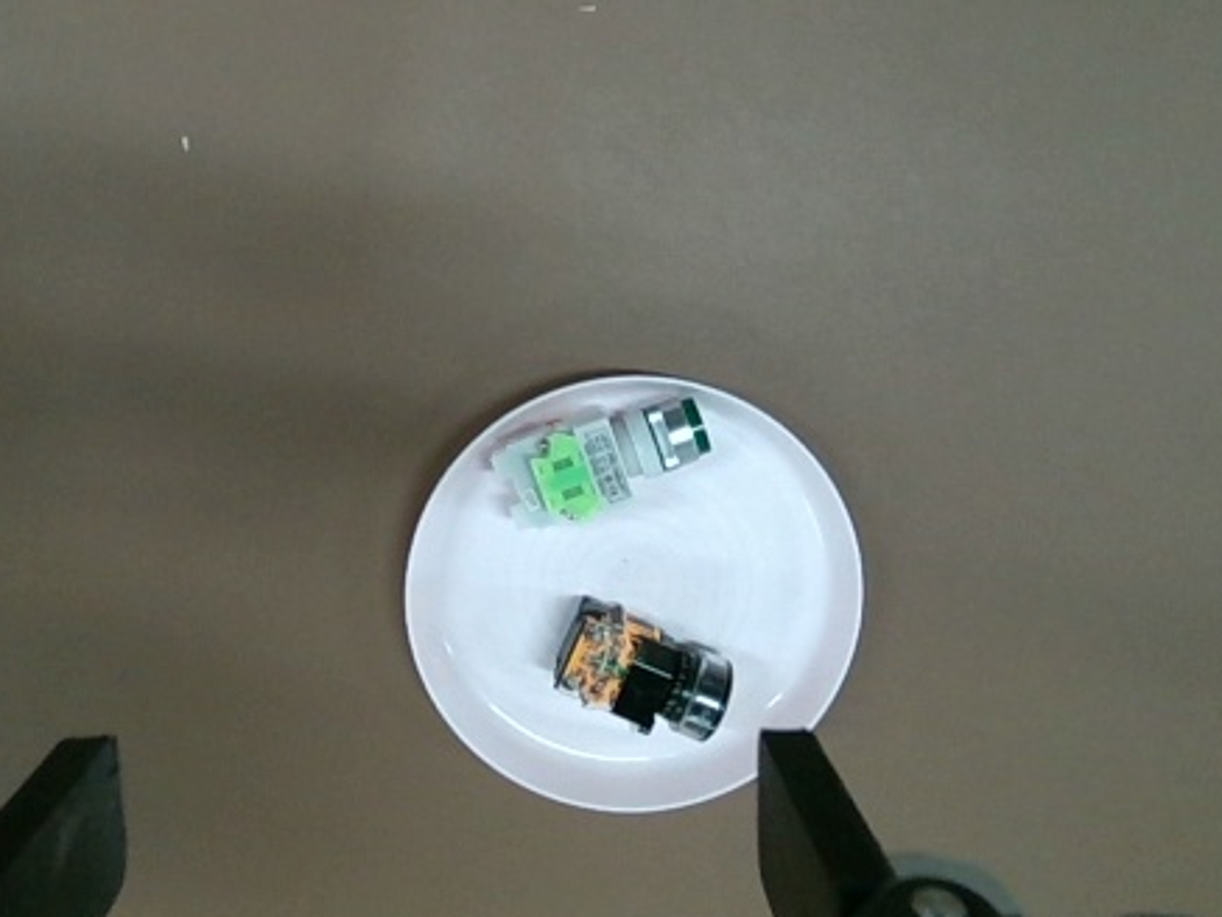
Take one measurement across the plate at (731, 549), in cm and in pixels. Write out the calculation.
Physical size ~ 18.1 cm
Opposite edges: (474, 751), (791, 435)
Apparent size = sqrt((791 - 474)**2 + (751 - 435)**2) = 448 px
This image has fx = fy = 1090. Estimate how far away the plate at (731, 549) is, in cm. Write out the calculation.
Depth = focal length * physical size / apparent size = 1090 * 18.1 / 448 = 44.0 cm
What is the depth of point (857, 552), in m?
0.42
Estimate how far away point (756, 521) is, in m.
0.44
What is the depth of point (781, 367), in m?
0.44
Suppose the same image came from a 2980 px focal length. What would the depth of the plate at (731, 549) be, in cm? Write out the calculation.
Depth = focal length * physical size / apparent size = 2980 * 18.1 / 448 = 120.4 cm
